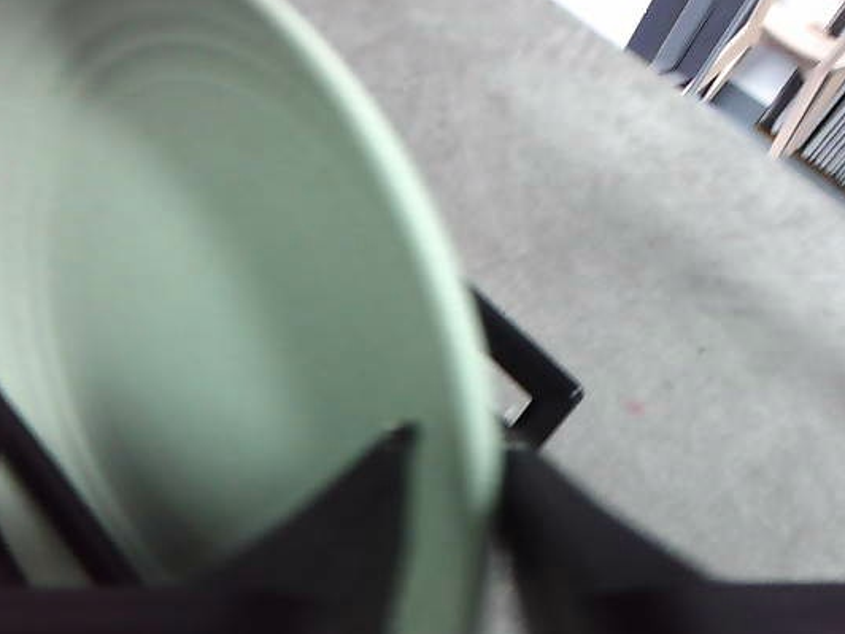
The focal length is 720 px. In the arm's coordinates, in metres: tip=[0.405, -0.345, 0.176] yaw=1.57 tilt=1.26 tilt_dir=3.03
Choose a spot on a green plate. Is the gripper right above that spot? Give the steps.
Green plate: at (196, 267)
Where the gripper would land: (453, 447)
Gap right in the picture ≈ -0.058 m
Gap up in the picture ≈ 0.053 m
Picture right, in the arm's axes = (cos(yaw), sin(yaw)) = (cos(1.57), sin(1.57)) = (0.001, 1.000)
Picture up, in the arm's axes = (-sin(yaw), cos(yaw)) = (-1.000, 0.001)
Move = gap right × picture right + gap up × picture up = -0.058 × (0.001, 1.000) + 0.053 × (-1.000, 0.001) = (-0.053, -0.058) m
Goal = tip + move = (0.405, -0.345) + (-0.053, -0.058) = (0.352, -0.403) m
Distance to move = √((-0.053)² + (-0.058)²) = 0.079 m
Lined up (within 0.02 m)? 0.079 ≥ 0.02, so no
